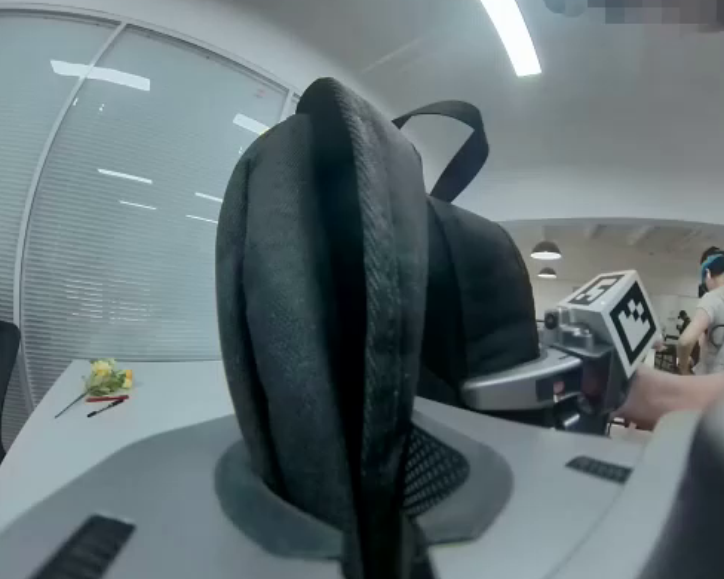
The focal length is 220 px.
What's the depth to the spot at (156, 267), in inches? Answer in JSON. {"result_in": 30.6}
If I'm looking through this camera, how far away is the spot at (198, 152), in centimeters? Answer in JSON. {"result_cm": 82.8}
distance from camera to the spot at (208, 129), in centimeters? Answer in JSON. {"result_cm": 84.0}
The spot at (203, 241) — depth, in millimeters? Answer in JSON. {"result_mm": 922}
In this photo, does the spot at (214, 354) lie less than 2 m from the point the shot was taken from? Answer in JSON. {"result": true}
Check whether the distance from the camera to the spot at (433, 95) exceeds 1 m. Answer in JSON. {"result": true}
